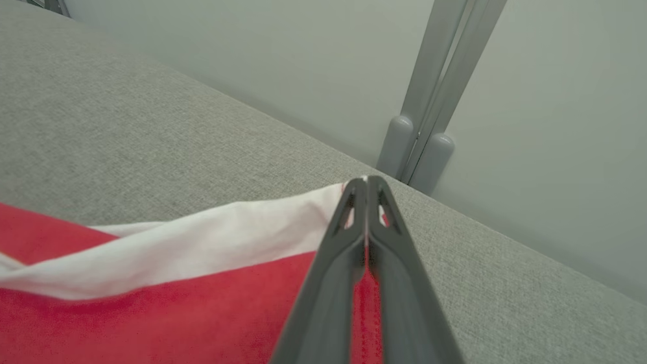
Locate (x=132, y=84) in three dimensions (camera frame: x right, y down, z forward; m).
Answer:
(-0.162, -0.083, 0.280)

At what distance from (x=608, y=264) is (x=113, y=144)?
62.1 cm

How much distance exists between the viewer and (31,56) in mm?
291

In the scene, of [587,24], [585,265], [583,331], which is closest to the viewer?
[583,331]

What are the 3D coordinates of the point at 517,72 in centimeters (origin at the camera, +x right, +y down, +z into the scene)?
(23.2, -13.1, 35.4)

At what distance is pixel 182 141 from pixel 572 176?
1.505ft

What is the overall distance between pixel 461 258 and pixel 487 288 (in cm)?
2.3

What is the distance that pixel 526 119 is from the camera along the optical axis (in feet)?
1.248

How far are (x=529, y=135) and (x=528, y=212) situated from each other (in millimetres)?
134

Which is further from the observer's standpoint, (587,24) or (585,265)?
(585,265)

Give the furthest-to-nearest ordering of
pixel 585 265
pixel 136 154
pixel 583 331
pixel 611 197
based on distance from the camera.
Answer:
pixel 585 265
pixel 611 197
pixel 136 154
pixel 583 331

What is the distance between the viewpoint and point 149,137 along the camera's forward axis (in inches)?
9.30

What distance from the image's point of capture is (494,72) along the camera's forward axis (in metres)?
0.368

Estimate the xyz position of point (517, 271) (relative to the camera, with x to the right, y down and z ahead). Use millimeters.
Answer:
(128, 60, 202)

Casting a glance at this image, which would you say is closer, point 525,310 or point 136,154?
point 525,310

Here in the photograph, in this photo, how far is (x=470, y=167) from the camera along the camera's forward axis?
46.8cm

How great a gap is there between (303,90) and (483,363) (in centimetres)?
47.9

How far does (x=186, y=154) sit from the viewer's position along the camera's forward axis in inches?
9.01

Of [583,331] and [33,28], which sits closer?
[583,331]

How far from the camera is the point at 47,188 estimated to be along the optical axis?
0.635 feet

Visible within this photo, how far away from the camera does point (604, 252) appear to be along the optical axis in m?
0.429

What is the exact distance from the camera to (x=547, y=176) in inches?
16.14

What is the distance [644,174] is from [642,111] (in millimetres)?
87
